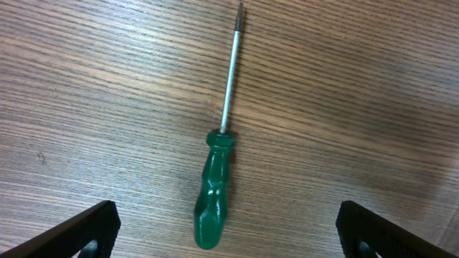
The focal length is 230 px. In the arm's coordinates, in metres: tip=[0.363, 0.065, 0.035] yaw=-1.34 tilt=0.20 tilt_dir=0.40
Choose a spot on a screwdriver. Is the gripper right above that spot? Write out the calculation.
Screwdriver: at (211, 208)
Where the gripper would land: (230, 174)
Gap right in the image ≈ -0.011 m
Gap up in the image ≈ -0.019 m
Image right, in the arm's axes = (cos(yaw), sin(yaw)) = (cos(-1.34), sin(-1.34)) = (0.229, -0.973)
Image up, in the arm's axes = (-sin(yaw), cos(yaw)) = (0.973, 0.229)
Move = gap right · image right + gap up · image up = -0.011 · (0.229, -0.973) + (-0.019) · (0.973, 0.229) = (-0.021, 0.006) m
Goal = tip + move = (0.363, 0.065) + (-0.021, 0.006) = (0.342, 0.071) m
Distance to move = √((-0.021)² + 0.006²) = 0.022 m
Lined up (within 0.02 m)? 0.022 ≥ 0.02, so no
